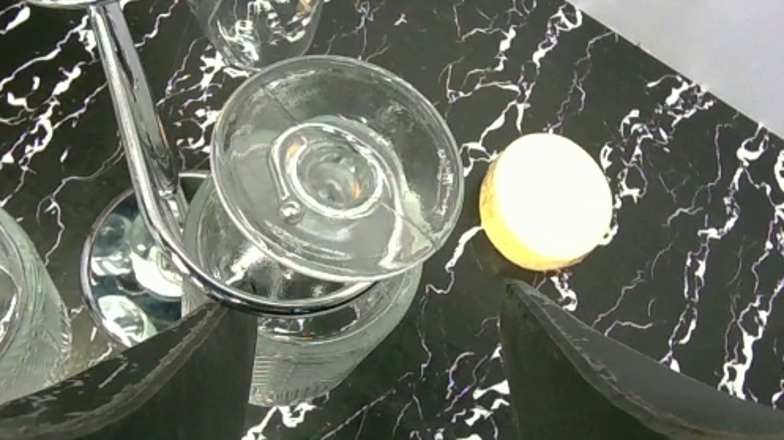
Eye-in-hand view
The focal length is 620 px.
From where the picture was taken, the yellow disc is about 488 millimetres away.
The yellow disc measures 109 millimetres across.
